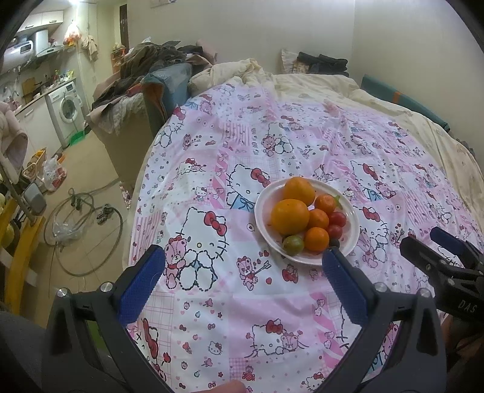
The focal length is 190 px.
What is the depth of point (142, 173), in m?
0.38
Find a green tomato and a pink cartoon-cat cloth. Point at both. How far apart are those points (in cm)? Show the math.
Green tomato: at (292, 244), depth ≈ 25.6 cm
Pink cartoon-cat cloth: at (227, 145), depth ≈ 45.1 cm
Difference in the image plane ≈ 22.3 cm
Depth difference = 45.1 - 25.6 = 19.5 cm
Total distance = √(difference in the image plane² + depth difference²) = √(22.3² + 19.5²) = 29.6 cm
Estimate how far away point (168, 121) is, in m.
0.43
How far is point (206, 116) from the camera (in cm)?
49.5
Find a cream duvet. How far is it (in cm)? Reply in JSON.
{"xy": [318, 82], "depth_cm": 109.6}
